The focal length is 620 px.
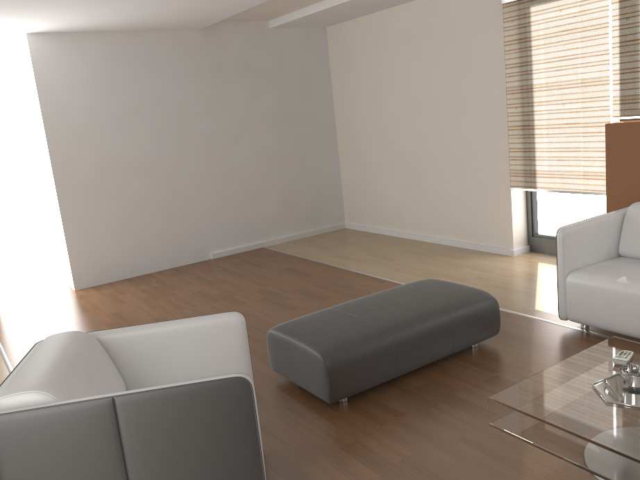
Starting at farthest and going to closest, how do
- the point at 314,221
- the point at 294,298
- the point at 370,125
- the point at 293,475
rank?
the point at 314,221 → the point at 370,125 → the point at 294,298 → the point at 293,475

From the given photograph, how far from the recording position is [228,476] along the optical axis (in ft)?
7.15

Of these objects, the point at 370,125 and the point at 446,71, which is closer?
the point at 446,71

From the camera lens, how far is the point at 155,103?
646 cm

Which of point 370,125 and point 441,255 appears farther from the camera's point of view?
point 370,125

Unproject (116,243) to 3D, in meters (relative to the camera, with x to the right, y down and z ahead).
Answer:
(-2.12, 0.04, 6.41)

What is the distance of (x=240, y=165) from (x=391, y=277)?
2.53 m

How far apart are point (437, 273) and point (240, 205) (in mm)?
2677

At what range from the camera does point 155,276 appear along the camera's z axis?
6478mm

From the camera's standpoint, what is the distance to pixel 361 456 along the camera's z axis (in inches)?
108

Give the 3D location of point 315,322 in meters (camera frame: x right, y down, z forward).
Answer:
(-0.03, 0.47, 3.52)

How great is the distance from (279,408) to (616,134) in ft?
10.7

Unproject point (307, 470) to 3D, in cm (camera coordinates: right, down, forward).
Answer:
(-5, 100, 269)

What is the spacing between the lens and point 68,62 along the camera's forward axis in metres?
5.95

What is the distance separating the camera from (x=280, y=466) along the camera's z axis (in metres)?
2.74

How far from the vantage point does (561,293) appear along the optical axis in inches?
152

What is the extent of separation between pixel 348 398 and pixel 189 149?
4195 mm

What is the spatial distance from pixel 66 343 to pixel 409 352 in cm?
175

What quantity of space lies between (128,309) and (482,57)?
3910 mm

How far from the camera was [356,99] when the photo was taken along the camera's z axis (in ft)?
23.9

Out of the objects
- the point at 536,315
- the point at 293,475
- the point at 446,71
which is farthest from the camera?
the point at 446,71

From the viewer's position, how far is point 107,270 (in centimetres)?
640

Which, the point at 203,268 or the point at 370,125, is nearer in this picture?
the point at 203,268
